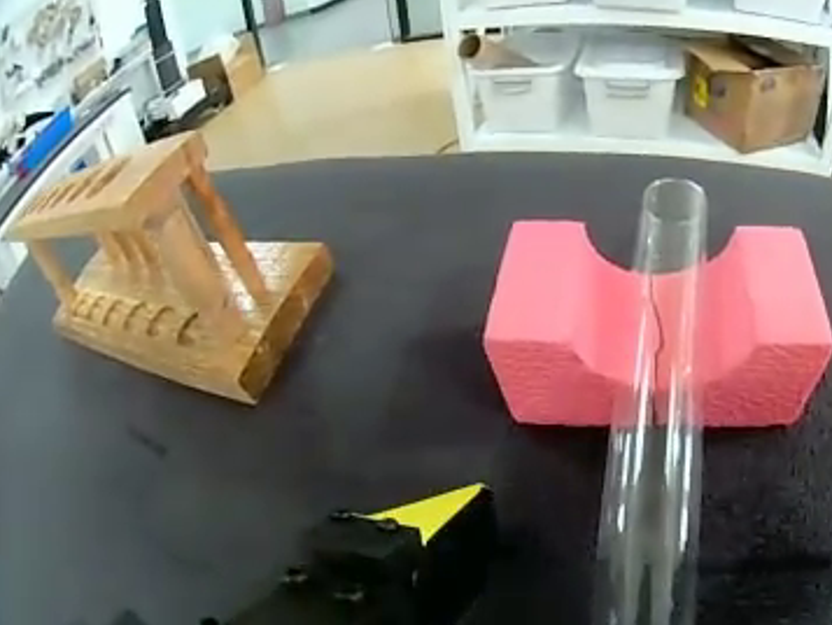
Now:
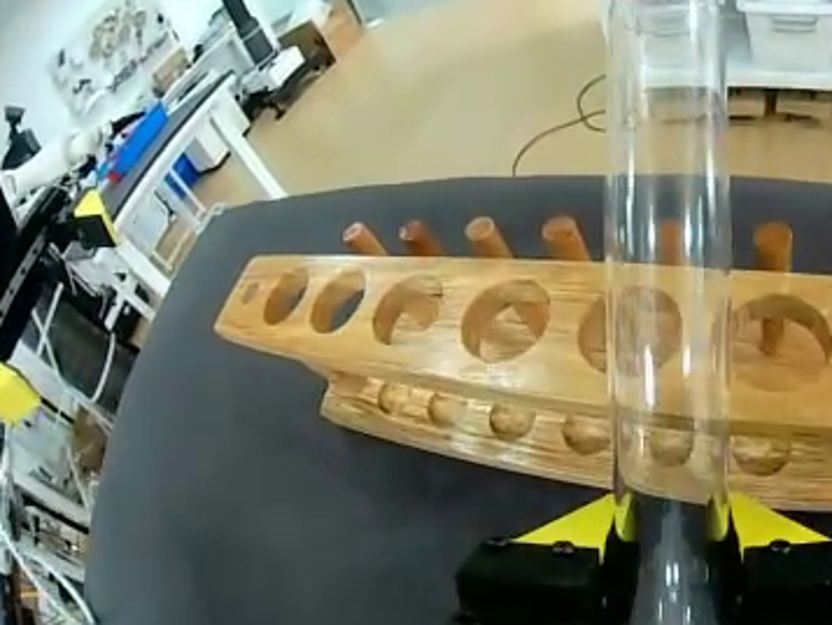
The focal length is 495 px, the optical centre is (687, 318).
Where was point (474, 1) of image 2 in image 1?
[367, 58]
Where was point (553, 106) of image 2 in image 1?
hidden
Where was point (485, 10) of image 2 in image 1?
[375, 68]
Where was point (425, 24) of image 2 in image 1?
[319, 76]
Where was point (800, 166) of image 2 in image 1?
hidden
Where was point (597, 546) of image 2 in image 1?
on the gripper
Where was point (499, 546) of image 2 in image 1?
on the gripper
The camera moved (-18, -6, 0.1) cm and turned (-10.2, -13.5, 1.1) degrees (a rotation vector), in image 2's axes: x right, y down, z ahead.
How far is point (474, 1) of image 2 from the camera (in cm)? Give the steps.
Match in image 1: (367, 58)
Lens distortion: too large to triangulate
Estimated depth: about 254.7 cm
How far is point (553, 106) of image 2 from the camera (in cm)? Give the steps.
Match in image 1: hidden, so can't triangulate
Estimated depth: about 166.1 cm
